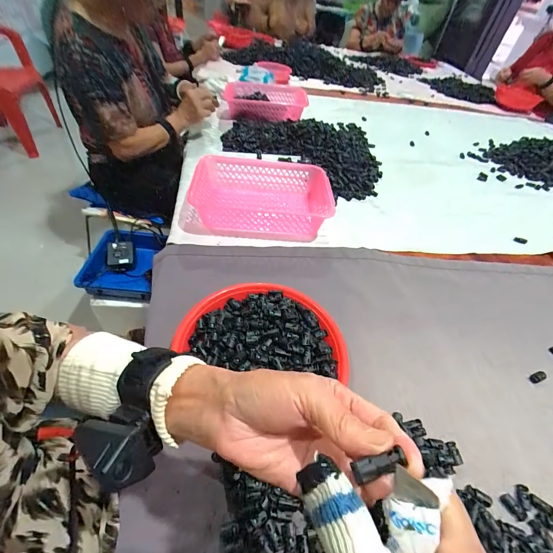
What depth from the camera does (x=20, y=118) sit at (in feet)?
5.244

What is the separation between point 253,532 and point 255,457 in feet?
0.694

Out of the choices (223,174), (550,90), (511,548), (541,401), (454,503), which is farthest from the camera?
(550,90)

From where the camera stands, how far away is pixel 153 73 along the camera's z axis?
3.183 ft

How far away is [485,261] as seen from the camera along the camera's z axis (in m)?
0.693

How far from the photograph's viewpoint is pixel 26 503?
267 millimetres

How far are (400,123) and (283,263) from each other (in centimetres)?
106.9

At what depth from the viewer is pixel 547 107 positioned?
1.723 meters

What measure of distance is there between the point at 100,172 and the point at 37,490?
92.1 centimetres

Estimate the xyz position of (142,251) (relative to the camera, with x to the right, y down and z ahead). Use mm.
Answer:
(-473, -89, 1045)

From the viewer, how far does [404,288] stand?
0.616 meters

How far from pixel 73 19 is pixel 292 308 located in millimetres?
879

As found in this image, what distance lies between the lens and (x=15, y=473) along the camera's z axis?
0.800 ft

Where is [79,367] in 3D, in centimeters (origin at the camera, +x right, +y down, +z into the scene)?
(-17.0, 7.8, 25.7)

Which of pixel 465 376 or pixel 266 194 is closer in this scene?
pixel 465 376

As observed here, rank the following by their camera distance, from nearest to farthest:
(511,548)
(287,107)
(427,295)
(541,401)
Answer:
(511,548) < (541,401) < (427,295) < (287,107)

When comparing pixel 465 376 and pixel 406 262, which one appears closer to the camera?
pixel 465 376

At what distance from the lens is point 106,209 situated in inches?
39.27

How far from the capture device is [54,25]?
723 millimetres

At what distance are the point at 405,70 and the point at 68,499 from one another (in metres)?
2.759

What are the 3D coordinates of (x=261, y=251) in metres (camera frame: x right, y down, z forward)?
(-0.032, -0.053, 0.625)

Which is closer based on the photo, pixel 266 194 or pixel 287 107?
pixel 266 194

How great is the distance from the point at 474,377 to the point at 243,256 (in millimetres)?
466
